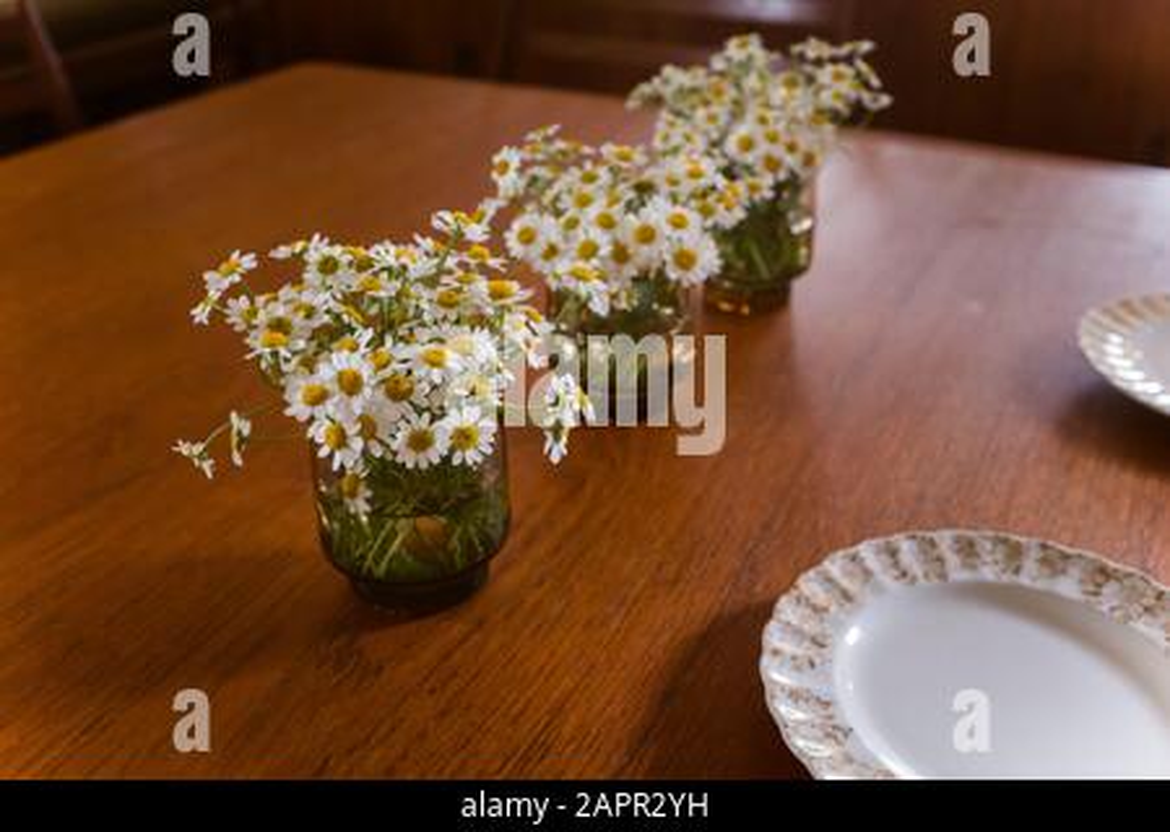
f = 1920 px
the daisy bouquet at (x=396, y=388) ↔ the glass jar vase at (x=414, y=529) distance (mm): 90
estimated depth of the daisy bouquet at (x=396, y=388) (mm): 727
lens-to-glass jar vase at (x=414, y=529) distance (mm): 796
